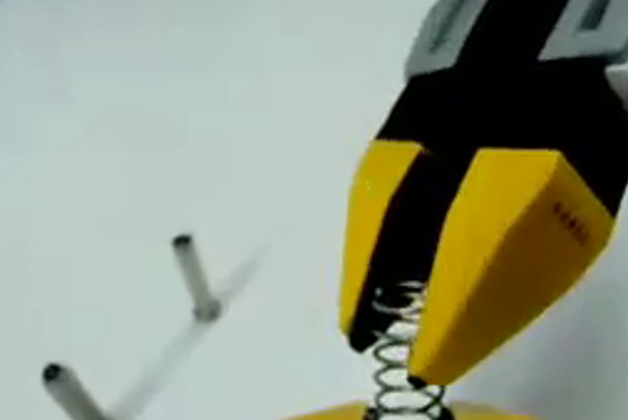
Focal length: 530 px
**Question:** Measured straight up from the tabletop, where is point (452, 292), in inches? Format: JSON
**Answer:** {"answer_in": 6.5}

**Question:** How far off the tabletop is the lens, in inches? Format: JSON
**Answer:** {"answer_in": 9.4}

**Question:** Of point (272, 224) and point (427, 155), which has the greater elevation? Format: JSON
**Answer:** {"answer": "point (427, 155)"}

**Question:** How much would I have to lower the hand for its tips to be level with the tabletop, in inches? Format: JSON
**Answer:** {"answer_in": 4.9}

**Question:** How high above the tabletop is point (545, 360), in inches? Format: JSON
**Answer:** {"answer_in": 0.0}

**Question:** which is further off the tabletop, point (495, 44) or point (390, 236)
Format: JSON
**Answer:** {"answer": "point (495, 44)"}

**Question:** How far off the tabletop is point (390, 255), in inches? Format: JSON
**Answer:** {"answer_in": 6.1}

